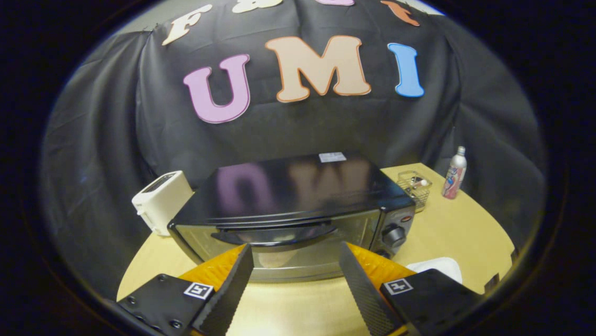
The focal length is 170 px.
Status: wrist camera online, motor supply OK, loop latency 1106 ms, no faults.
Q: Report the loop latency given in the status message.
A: 1106 ms
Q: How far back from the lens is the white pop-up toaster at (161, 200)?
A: 37.9 cm
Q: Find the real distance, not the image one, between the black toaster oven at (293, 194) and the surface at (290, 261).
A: 10.8 cm
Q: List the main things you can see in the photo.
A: toaster oven, white toaster, bottle, clear container, table, wall letters, black curtain
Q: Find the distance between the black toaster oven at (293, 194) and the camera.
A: 22.2 cm
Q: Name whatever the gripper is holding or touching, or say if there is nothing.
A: nothing
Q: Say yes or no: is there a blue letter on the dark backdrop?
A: yes
